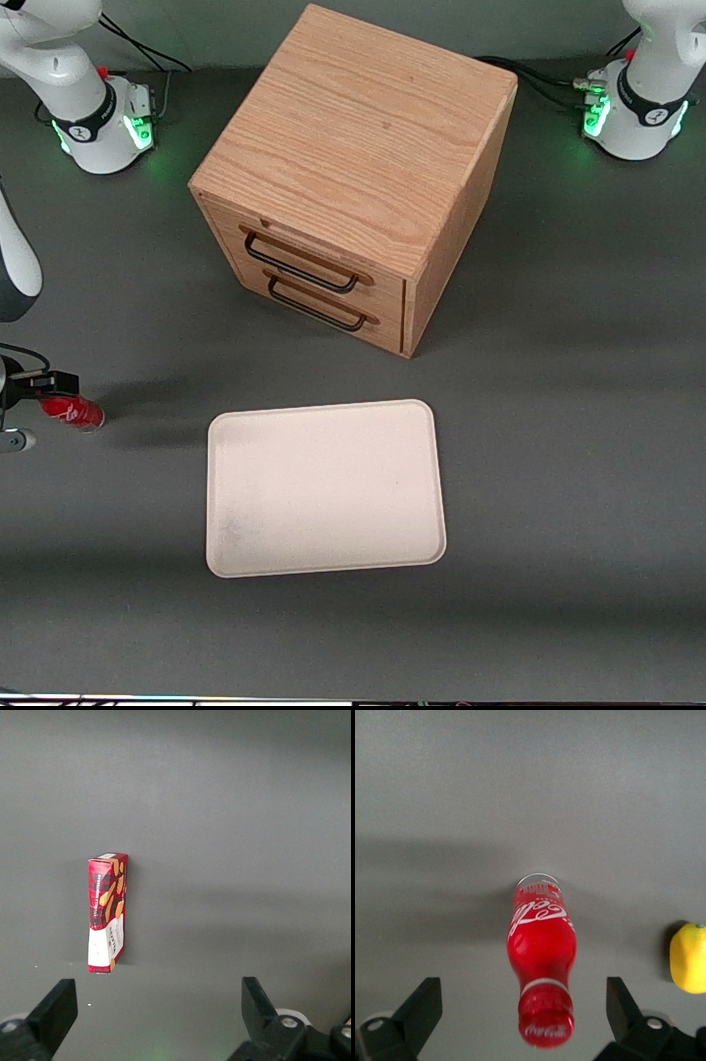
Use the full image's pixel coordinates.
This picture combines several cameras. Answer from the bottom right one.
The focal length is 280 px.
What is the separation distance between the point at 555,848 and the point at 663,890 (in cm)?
12.9

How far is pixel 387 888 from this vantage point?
30.2 centimetres

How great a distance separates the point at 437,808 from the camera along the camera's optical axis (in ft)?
0.908

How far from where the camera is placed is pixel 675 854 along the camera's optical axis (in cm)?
29.2

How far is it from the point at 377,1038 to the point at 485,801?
0.226 meters

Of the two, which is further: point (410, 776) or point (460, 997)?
point (460, 997)

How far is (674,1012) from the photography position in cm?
35.7

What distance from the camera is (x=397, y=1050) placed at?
7.8 cm

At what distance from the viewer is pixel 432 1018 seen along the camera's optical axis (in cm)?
13.1

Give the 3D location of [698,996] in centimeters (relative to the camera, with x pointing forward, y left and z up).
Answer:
(34.9, -21.5, -14.1)

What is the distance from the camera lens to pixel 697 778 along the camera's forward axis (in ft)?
0.882

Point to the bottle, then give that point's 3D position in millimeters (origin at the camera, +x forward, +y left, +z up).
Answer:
(542,969), at (166, -7, -49)

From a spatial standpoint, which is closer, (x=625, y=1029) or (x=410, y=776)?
(x=625, y=1029)

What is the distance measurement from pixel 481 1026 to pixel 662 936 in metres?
0.252

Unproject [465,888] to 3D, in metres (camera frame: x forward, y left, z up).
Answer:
(0.302, 0.069, -0.003)

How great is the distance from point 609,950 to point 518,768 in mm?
222

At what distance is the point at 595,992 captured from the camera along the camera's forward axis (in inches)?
13.60

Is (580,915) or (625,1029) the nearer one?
(625,1029)
